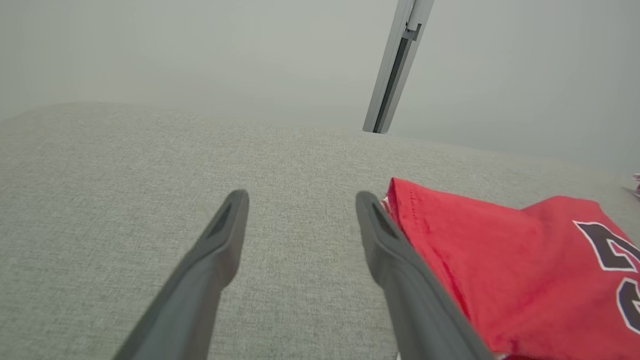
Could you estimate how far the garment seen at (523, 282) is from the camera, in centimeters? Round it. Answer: 18 cm.
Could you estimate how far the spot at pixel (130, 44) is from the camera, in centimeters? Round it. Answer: 60 cm.
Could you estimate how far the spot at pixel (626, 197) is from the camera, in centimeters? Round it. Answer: 39 cm.
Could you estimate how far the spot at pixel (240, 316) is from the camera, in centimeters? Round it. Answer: 16 cm.
